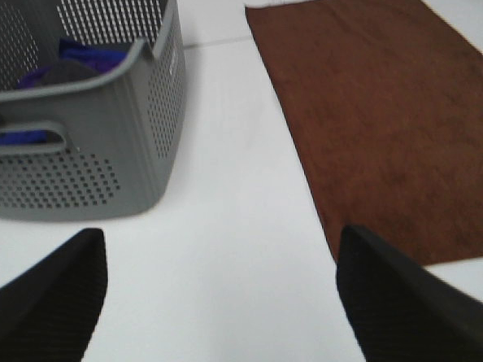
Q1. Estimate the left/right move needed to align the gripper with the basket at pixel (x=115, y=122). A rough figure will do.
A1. My estimate is 4 inches left.

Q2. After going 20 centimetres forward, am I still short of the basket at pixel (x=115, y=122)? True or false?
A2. True

